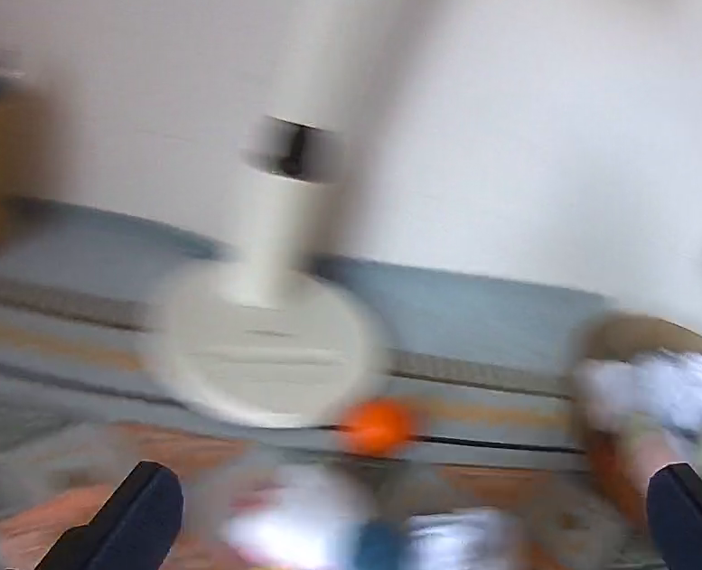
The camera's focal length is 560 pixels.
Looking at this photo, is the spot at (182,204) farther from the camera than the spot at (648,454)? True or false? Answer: true
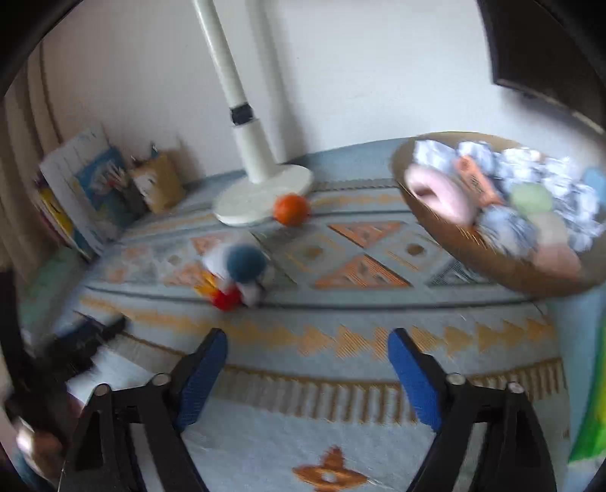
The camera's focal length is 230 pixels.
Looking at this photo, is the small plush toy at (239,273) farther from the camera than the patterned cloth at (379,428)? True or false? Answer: true
